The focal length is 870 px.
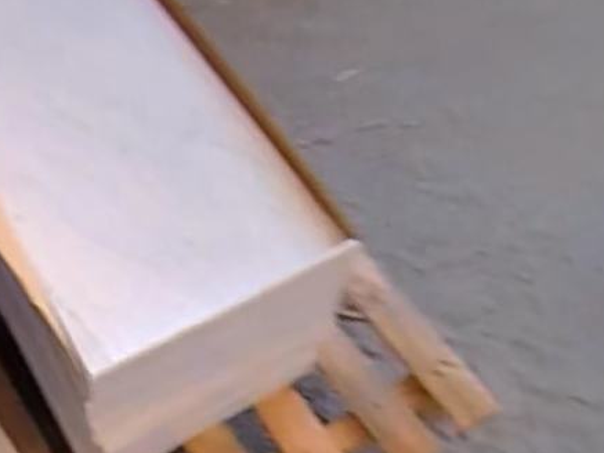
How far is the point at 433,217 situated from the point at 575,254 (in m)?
0.23

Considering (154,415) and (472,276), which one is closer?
(154,415)

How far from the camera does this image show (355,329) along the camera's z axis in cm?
131.8

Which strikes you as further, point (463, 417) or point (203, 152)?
point (463, 417)

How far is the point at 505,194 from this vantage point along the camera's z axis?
1.49 m

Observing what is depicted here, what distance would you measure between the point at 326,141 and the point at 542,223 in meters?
0.37

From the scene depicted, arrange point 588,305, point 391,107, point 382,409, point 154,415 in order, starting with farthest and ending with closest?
1. point 391,107
2. point 588,305
3. point 382,409
4. point 154,415

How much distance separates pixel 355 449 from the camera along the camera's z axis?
44.36 inches

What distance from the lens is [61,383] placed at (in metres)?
0.83

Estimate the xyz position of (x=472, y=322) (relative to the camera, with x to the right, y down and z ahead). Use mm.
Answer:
(252, 143, 1364)

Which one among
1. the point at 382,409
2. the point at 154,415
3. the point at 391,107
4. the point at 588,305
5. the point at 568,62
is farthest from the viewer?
the point at 568,62

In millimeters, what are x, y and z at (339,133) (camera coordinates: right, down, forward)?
(63, -162, 1524)

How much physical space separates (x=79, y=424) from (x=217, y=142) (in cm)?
34.6

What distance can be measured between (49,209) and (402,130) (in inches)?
30.14

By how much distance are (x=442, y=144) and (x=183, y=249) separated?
0.73m

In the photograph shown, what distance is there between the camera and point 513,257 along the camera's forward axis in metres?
1.44

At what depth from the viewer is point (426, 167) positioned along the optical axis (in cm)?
149.1

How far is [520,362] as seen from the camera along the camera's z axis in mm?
1330

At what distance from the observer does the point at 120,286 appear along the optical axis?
0.90m

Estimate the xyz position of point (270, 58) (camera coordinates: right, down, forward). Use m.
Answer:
(-0.057, -0.300, 1.555)

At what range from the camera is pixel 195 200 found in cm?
93.1

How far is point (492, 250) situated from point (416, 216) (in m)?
0.13

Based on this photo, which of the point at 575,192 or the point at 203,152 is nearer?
the point at 203,152
